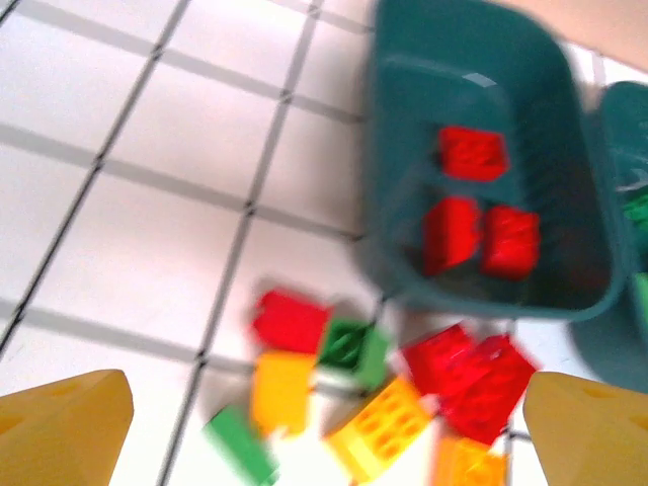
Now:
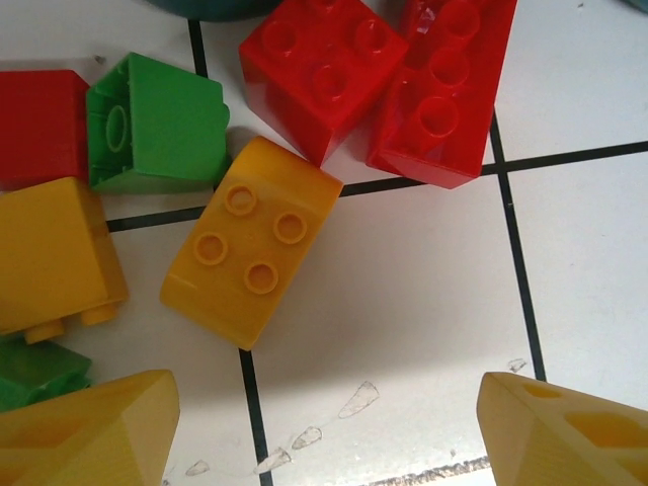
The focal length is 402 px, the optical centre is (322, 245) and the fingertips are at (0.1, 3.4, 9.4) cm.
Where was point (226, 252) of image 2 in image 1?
[374, 427]
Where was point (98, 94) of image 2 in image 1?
[338, 325]
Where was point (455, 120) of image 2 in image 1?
[492, 413]
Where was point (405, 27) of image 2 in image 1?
[484, 355]
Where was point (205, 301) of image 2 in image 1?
[352, 449]
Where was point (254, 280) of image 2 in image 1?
[382, 450]
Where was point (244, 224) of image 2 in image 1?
[389, 417]
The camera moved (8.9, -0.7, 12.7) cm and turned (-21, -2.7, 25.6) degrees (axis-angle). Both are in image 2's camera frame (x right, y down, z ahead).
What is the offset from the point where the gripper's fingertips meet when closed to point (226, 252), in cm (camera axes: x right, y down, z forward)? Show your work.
Match in image 1: (374, 427)
Lens distortion: small
With the camera's turn undone = (374, 427) rotated by (21, 2.7, -25.6) degrees = (426, 233)
Shift in x = 426 − 226 = 200 px
Pixels from centre = 426 − 322 = 104 px
Depth = (focal length × move right − pixels from centre × move ahead) ÷ shift = (402 × 8.9 − 104 × 12.7) ÷ 200 = (3577.8 − 1320.8) ÷ 200 = 2257 ÷ 200 = 11.3 cm
Right of the camera = (x − centre x) × depth ÷ focal length = (226 − 322) × 11.3 ÷ 402 = -2.7 cm
Down from the camera = (y − centre y) × depth ÷ focal length = (252 − 245) × 11.3 ÷ 402 = 0.2 cm
Offset = (right, down, depth) − fingertips = (-2.7, 0.2, 11.3) − (0.1, 3.4, 9.4) = (-2.8, -3.2, 1.9) cm
Would the fingertips close on that exact spot? no
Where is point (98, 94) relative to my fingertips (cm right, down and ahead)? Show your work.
Match in image 1: (338, 325)
Lens distortion: small
With the camera's turn undone = (338, 325) rotated by (21, 2.7, -25.6) degrees = (357, 162)
Shift in x = 357 − 98 = 259 px
Pixels from centre = 357 − 322 = 35 px
Depth = (focal length × move right − pixels from centre × move ahead) ÷ shift = (402 × 8.9 − 35 × 12.7) ÷ 259 = (3577.8 − 444.5) ÷ 259 = 3133.3 ÷ 259 = 12.1 cm
Right of the camera = (x − centre x) × depth ÷ focal length = (98 − 322) × 12.1 ÷ 402 = -6.7 cm
Down from the camera = (y − centre y) × depth ÷ focal length = (94 − 245) × 12.1 ÷ 402 = -4.5 cm
Offset = (right, down, depth) − fingertips = (-6.7, -4.5, 12.1) − (0.1, 3.4, 9.4) = (-6.8, -7.9, 2.7) cm
Would the fingertips close on that exact spot? no
